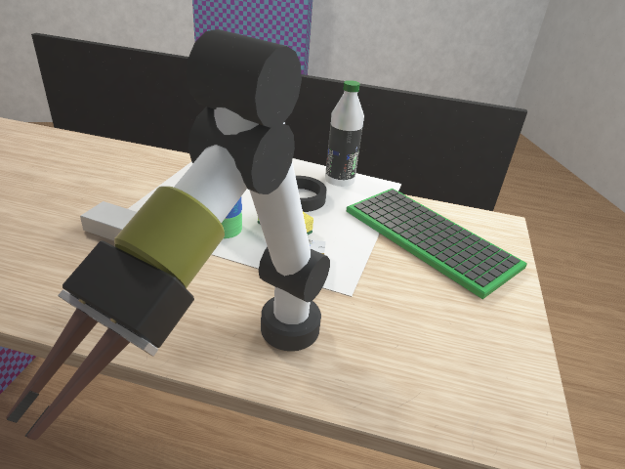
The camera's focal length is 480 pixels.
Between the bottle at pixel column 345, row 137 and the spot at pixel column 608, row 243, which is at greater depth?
the spot at pixel column 608, row 243
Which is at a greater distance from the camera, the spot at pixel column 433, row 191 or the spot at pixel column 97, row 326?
the spot at pixel column 433, row 191
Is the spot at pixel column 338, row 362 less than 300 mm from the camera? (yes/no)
no
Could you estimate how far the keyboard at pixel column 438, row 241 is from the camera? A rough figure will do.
820 mm
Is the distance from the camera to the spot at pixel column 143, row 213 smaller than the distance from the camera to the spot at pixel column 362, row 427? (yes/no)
yes
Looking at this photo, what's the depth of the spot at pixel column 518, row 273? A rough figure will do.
786 mm
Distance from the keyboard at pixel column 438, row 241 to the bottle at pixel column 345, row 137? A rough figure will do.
274 mm
